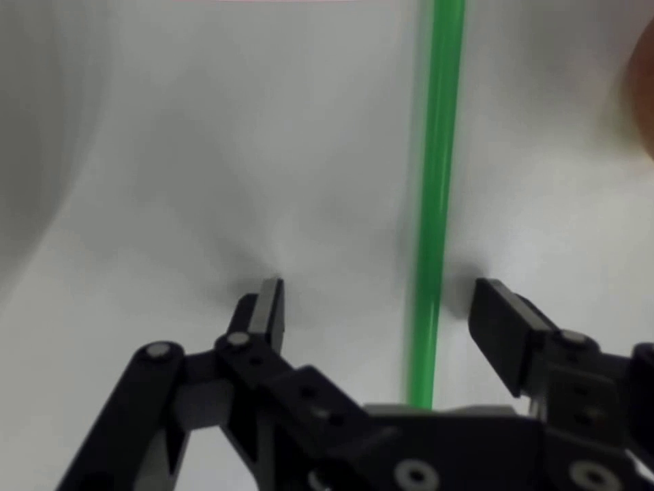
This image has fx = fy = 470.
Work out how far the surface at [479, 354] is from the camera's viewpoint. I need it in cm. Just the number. 17.7
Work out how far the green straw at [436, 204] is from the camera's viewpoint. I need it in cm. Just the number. 15.1
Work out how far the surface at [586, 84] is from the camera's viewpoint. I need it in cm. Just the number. 14.5
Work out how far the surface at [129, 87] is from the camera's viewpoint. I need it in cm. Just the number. 12.8
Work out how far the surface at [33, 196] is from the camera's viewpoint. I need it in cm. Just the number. 13.5
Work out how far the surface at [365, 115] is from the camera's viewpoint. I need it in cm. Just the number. 14.0
